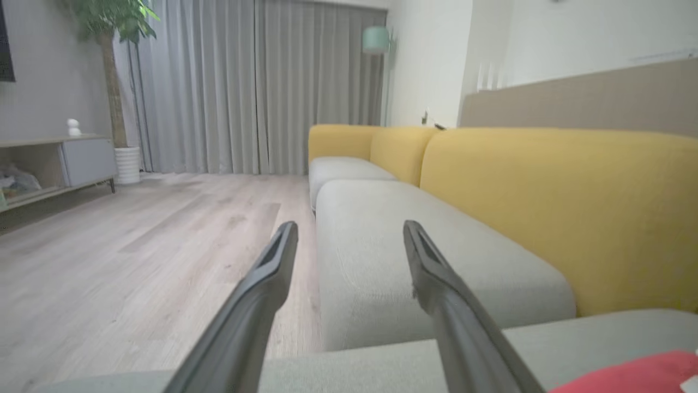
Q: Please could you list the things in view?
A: Sofa, curtains, potted plant, low cabinet, floor lamp, red item, gripper
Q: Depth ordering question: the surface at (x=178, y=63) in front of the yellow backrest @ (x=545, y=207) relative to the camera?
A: No
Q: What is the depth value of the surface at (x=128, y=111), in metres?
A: 2.90 m
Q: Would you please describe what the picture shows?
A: A two-fingered gripper reaches over a grey and yellow sofa in a room with long grey curtains, a potted plant and a low cabinet.
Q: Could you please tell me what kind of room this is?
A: It is a living room with a light wood-look floor.
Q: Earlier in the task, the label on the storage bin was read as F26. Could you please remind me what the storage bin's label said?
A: The storage bin's label said F26.
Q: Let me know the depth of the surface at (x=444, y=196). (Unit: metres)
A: 1.30 m
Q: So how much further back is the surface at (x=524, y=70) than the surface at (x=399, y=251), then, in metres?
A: 0.86 m
